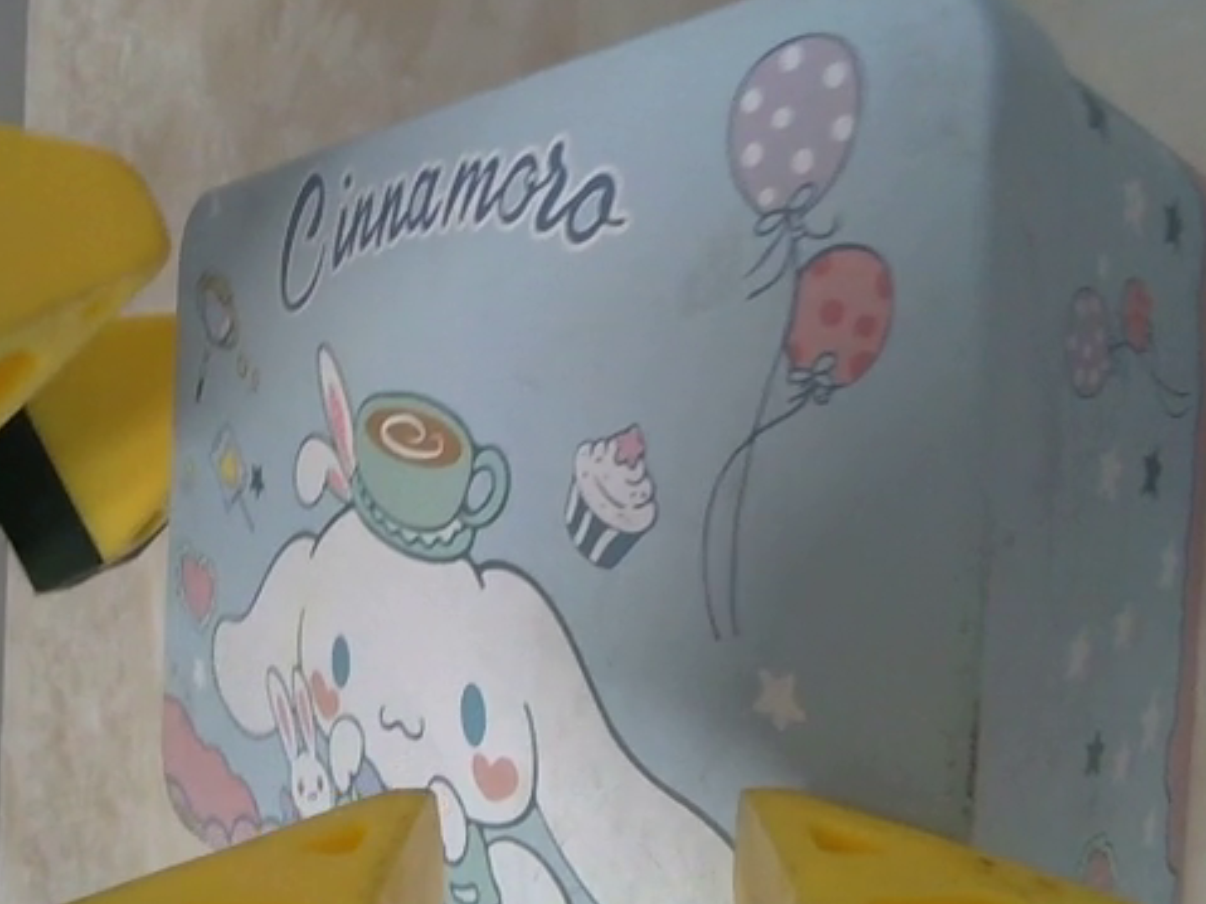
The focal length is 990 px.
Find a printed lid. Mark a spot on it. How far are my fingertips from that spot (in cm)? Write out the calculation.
Where the fingertips would meet: at (591, 838), depth ~ 9.3 cm
Printed lid: at (610, 429), depth ~ 11.0 cm
Ahead = object depth - fingertip depth = 11.0 - 9.3 = 1.7 cm
Right of the fingertips ~ 0.2 cm
Down from the fingertips ~ -3.9 cm
Distance = sqrt(ahead**2 + right**2 + down**2) = sqrt(1.7**2 + 0.2**2 + (-3.9)**2) = 4.3 cm
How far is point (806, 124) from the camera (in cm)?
9.2
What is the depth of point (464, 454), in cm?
13.0
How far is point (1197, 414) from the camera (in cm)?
13.3
